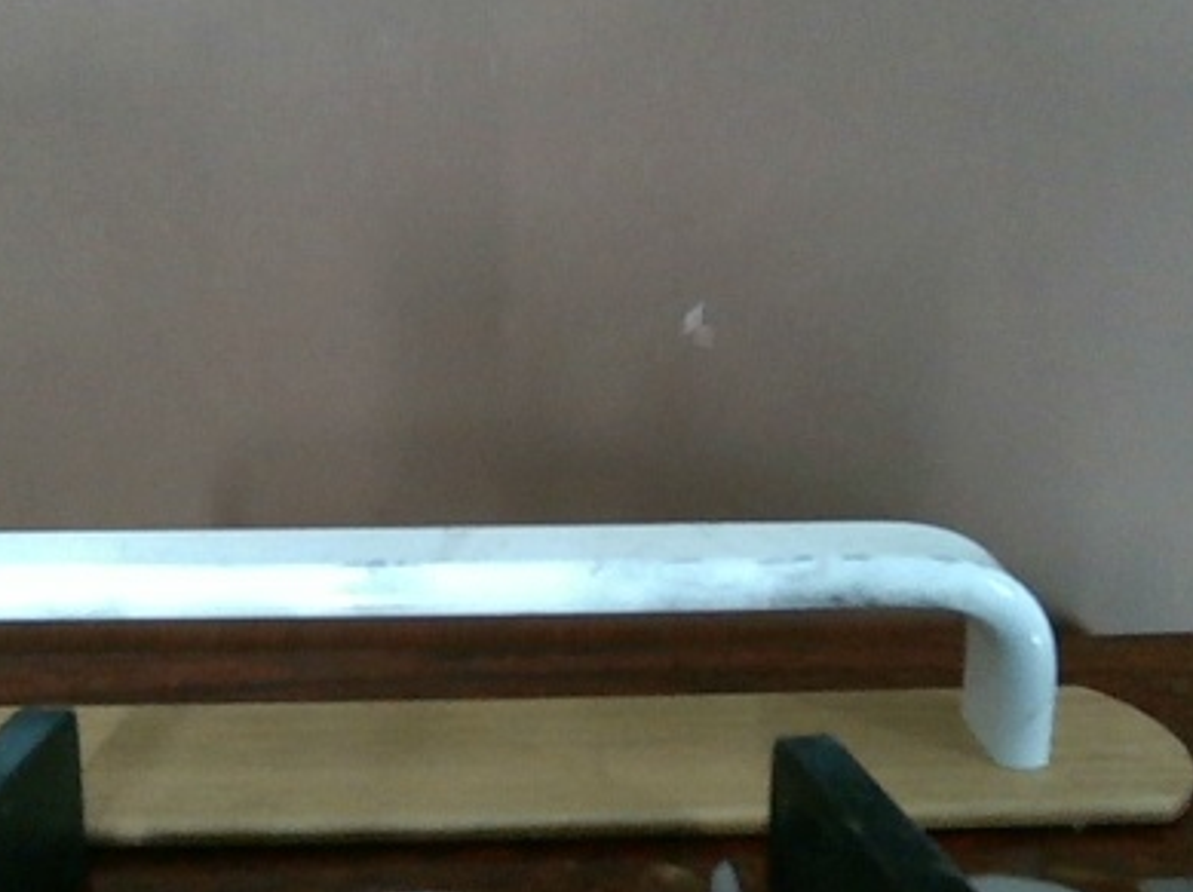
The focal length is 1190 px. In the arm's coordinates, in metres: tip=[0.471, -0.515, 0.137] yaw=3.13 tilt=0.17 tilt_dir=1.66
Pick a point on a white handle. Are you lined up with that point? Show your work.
White handle: pixel (409, 571)
Spot straight below the gripper: (455, 424)
Gap right in the image ≈ -0.003 m
Gap up in the image ≈ 0.022 m (measured in the arm's xy plane; from this camera angle, the point appears below the landing spot)
Image right, in the arm's axes = (cos(yaw), sin(yaw)) = (cos(3.13), sin(3.13)) = (-1.000, 0.012)
Image up, in the arm's axes = (-sin(yaw), cos(yaw)) = (-0.012, -1.000)
Move = gap right * image right + gap up * image up = -0.003 * (-1.000, 0.012) + 0.022 * (-0.012, -1.000) = (0.003, -0.022) m
New position = tip + move = (0.471, -0.515) + (0.003, -0.022) = (0.474, -0.537) m
Length of the move = sqrt(0.003^2 + (-0.022)^2) = 0.022 m
Lined up (within 0.02 m)? 0.022 >= 0.02, so no
